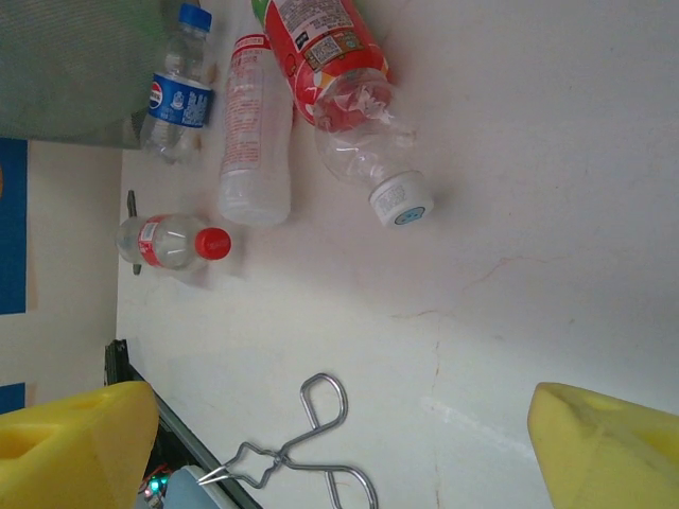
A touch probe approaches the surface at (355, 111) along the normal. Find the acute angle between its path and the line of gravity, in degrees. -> 21 deg.
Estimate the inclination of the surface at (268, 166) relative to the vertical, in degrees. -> 4 deg.
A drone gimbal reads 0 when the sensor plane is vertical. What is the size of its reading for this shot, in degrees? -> 42 deg.
